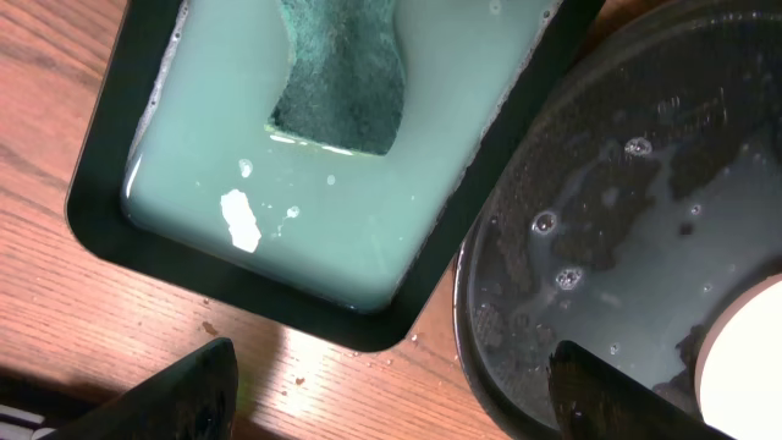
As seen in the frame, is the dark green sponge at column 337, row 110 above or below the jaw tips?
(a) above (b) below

a

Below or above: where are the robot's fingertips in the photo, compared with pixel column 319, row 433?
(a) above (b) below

a

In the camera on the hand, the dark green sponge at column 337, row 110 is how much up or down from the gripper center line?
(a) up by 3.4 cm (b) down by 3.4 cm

a

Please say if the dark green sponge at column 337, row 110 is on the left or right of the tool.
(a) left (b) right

a

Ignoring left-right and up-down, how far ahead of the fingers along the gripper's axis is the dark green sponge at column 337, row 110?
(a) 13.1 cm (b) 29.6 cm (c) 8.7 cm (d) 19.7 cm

a

